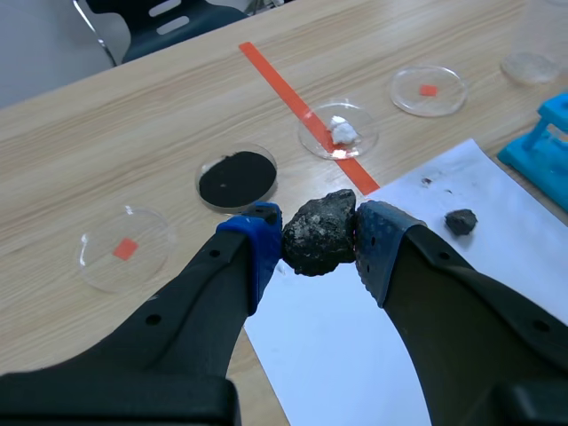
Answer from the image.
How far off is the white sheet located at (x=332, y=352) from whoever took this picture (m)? 0.275
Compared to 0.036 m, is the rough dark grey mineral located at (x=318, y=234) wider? No.
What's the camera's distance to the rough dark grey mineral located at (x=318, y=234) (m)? 0.128
